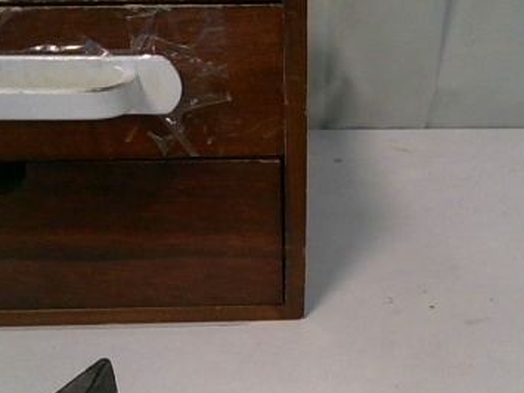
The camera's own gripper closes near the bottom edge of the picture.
Distance from the jaw tips to the drawer at (238, 45) along the approach axis?
A) 2.1 inches
B) 5.6 inches
C) 3.4 inches
D) 9.1 inches
D
Relative to my fingertips, how far to the side is the drawer at (238, 45)?
A) left 1.5 inches
B) right 1.5 inches
A
